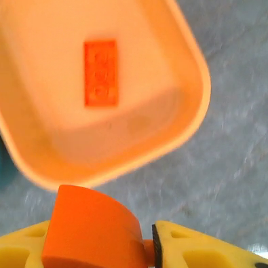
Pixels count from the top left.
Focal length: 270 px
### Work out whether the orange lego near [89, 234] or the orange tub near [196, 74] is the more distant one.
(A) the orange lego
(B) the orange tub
B

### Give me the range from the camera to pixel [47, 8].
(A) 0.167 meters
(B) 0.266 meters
B

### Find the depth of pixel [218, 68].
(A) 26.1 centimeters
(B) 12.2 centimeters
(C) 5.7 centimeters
A

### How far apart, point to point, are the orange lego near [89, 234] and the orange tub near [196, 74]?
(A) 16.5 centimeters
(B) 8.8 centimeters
A

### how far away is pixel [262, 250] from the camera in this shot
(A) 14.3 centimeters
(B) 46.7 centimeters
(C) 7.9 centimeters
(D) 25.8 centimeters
D

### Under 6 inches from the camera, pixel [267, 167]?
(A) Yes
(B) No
B

